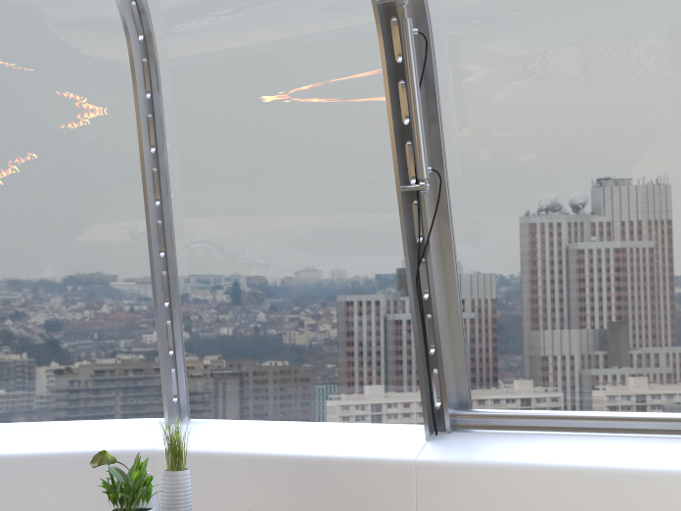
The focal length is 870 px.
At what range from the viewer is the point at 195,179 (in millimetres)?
4997

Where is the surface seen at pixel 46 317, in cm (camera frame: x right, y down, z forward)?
(-171, 36, 518)

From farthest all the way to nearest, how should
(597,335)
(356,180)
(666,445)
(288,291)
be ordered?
(288,291) > (356,180) > (597,335) > (666,445)

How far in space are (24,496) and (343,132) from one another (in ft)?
8.50

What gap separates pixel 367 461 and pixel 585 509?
1.09 m

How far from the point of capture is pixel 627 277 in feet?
13.5

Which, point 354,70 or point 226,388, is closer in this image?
point 354,70

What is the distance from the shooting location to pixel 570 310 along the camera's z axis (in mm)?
4273

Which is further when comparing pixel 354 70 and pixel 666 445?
pixel 354 70

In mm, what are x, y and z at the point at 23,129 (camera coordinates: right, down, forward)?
(-1744, -693, 4949)

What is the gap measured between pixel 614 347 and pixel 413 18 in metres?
1.89

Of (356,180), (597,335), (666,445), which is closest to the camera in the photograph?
(666,445)

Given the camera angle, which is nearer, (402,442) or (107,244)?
(402,442)

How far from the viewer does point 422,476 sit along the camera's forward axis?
13.7 ft

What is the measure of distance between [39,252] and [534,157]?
112 inches

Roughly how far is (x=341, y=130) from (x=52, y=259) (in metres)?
1.88

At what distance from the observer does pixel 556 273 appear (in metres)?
4.26

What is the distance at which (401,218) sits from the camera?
13.7ft

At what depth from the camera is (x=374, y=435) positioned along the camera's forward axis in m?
4.56

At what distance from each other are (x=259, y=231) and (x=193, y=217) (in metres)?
0.43

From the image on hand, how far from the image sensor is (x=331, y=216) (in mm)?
4702

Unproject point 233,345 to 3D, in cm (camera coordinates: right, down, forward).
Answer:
(-63, 53, 513)

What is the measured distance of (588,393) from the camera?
432 cm
